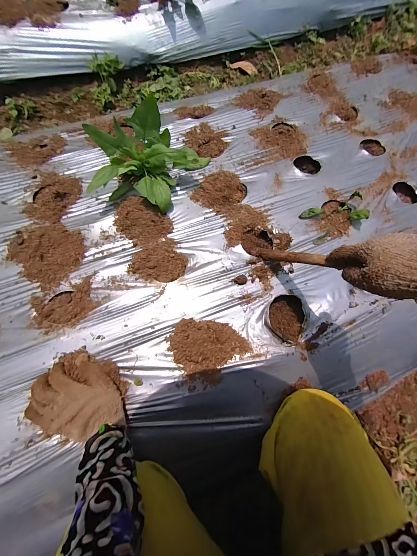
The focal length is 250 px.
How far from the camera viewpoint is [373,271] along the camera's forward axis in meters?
0.271

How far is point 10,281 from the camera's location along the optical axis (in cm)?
52.4

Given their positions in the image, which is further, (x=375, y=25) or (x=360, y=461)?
(x=375, y=25)

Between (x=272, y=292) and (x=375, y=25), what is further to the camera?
(x=375, y=25)

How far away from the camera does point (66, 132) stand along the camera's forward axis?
72.5 centimetres

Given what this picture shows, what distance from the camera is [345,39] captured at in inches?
46.25

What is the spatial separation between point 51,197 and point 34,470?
539 mm

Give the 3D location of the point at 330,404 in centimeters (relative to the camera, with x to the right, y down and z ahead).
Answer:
(21.9, 22.5, 43.9)

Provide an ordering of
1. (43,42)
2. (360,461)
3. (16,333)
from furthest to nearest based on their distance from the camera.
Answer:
(43,42) → (16,333) → (360,461)

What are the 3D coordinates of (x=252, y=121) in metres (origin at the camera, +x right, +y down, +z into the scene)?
(0.133, -0.464, 0.719)

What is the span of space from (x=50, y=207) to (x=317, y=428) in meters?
0.708

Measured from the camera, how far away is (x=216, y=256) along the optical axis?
553 mm

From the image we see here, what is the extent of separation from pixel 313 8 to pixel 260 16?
264 mm

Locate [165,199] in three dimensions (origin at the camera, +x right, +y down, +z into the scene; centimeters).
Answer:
(-9.5, -18.0, 56.5)

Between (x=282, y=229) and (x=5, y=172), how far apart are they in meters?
0.703

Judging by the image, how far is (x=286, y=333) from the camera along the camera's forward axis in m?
0.503

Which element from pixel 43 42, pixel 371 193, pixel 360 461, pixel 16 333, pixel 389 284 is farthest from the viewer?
pixel 43 42

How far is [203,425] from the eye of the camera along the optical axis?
48.0cm

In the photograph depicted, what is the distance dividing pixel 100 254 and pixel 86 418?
0.313 m

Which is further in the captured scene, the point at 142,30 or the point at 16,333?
the point at 142,30

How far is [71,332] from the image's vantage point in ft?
1.596

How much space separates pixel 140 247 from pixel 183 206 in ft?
0.482

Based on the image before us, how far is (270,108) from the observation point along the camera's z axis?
0.732 m
